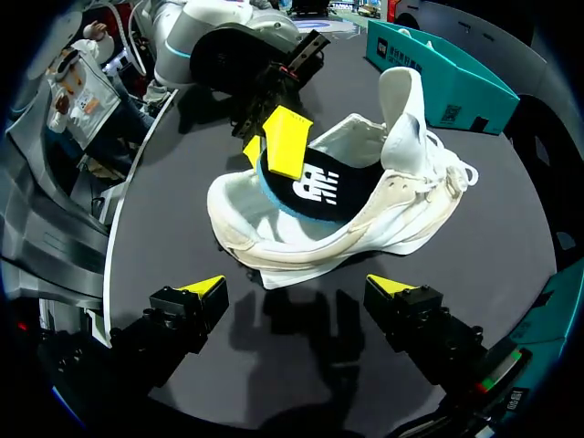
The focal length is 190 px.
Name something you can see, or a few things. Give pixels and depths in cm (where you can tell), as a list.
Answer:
- insole (320, 188): 12.2 cm
- soft shoe (401, 214)

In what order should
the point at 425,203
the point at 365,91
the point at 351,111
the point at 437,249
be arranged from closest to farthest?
the point at 425,203 → the point at 437,249 → the point at 351,111 → the point at 365,91

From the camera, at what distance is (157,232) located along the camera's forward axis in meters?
0.234

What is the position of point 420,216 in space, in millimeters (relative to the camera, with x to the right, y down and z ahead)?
(113, 6, 150)

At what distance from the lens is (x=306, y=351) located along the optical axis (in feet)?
0.509

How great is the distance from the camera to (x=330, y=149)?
0.147 m

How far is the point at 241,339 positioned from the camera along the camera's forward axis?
0.542ft

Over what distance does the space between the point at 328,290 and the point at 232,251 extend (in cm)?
11.0

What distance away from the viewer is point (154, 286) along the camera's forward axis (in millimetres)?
197

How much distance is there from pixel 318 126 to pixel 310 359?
12.42 inches

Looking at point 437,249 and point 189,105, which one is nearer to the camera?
point 437,249

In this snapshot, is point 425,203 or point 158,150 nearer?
point 425,203

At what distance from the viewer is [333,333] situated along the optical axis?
0.162 meters

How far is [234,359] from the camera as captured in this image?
0.506ft

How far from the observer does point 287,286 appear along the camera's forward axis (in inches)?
7.42

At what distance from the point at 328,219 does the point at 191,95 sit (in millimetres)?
557

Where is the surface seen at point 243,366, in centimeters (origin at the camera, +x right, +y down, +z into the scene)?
(-5.7, 16.7, 15.0)

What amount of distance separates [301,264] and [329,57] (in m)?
0.596
